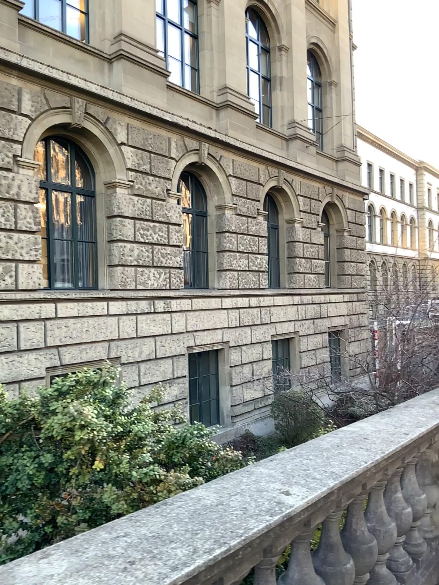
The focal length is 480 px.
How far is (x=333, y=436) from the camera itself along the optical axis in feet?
7.36

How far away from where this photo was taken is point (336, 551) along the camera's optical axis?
6.77 ft

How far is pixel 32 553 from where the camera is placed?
1.20 metres

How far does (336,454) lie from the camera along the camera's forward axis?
1.96 m

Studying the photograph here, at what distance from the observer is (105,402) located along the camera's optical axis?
255cm

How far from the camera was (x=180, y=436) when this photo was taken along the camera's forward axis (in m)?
2.52

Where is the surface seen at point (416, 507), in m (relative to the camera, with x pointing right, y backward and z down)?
(1.19, -2.92, 1.33)

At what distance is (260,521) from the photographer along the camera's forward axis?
1359 mm

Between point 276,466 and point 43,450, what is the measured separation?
124 centimetres

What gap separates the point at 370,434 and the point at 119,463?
1192 millimetres

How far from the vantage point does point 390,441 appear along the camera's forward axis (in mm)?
2178

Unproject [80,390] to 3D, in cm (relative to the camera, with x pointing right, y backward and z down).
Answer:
(-69, -242, 52)

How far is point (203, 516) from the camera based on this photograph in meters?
1.36

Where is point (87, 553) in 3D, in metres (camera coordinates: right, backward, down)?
(-0.31, -1.14, 0.63)
